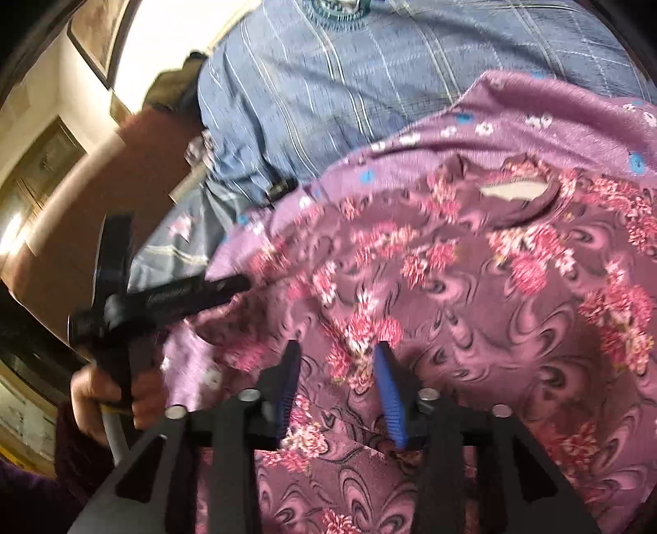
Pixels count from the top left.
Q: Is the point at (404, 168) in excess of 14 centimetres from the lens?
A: yes
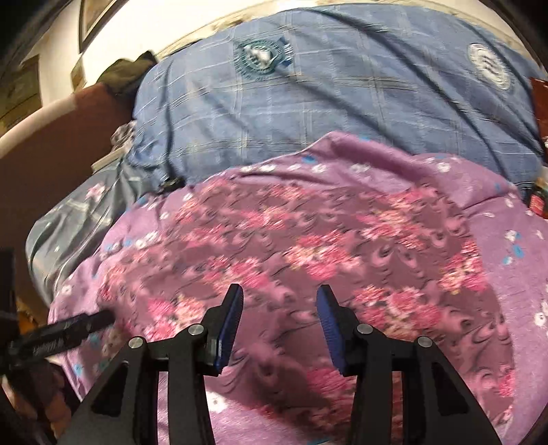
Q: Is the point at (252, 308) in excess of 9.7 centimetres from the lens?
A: yes
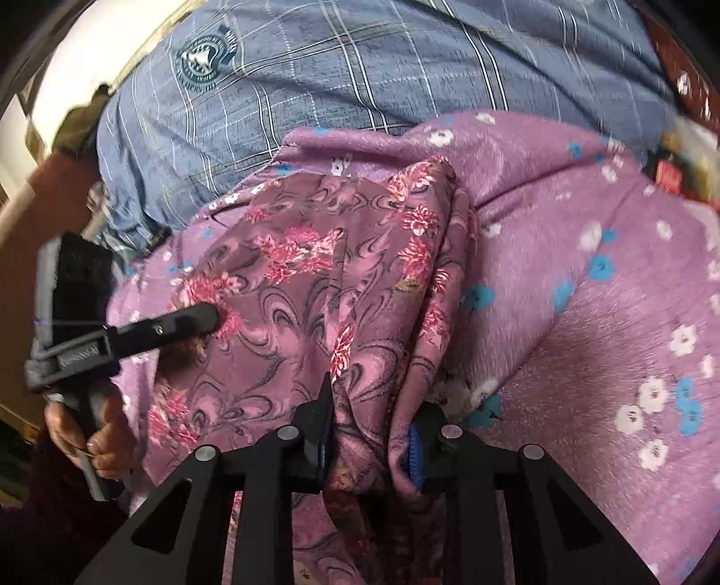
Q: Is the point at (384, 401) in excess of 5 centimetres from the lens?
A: yes
